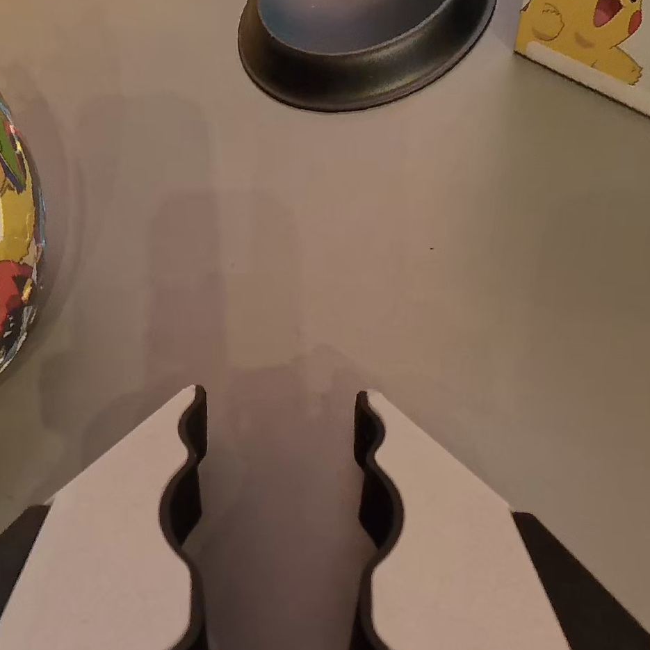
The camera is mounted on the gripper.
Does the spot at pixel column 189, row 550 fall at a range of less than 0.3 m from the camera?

yes

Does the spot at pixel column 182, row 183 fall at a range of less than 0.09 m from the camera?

no

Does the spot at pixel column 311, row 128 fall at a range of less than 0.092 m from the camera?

no

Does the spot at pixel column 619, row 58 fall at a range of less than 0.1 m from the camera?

no

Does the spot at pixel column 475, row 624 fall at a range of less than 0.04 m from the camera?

no

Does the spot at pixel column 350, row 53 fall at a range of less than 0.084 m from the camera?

no

